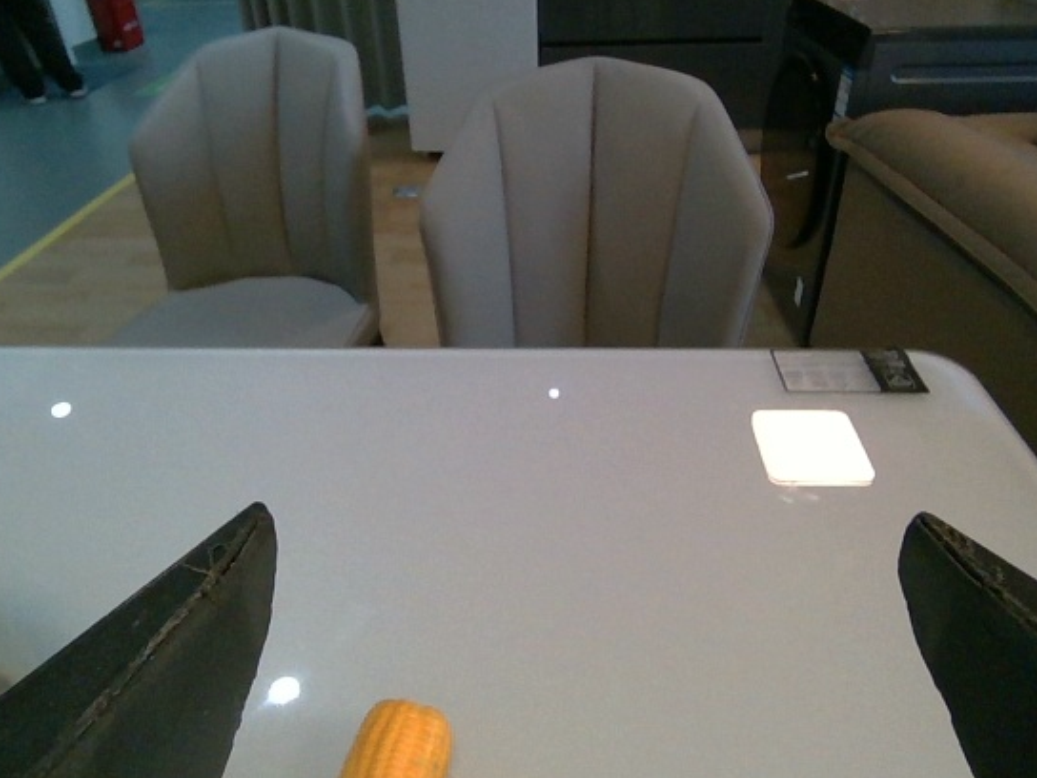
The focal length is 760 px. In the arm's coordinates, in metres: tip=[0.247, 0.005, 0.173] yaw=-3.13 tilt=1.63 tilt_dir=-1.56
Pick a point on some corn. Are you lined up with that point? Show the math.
Corn: at (395, 767)
Where the gripper would land, going straight down: below the picture
Offset right in the picture ≈ -0.079 m
Offset up in the picture ≈ 0.156 m
Picture right, in the arm's axes = (cos(yaw), sin(yaw)) = (cos(-3.13), sin(-3.13)) = (-1.000, -0.012)
Picture up, in the arm's axes = (-sin(yaw), cos(yaw)) = (0.012, -1.000)
Move = offset right * picture right + offset up * picture up = -0.079 * (-1.000, -0.012) + 0.156 * (0.012, -1.000) = (0.081, -0.155) m
Target = tip + move = (0.247, 0.005) + (0.081, -0.155) = (0.328, -0.150) m
Length of the move = sqrt(0.081^2 + (-0.155)^2) = 0.175 m
Lined up (within 0.02 m)? 0.175 >= 0.02, so no
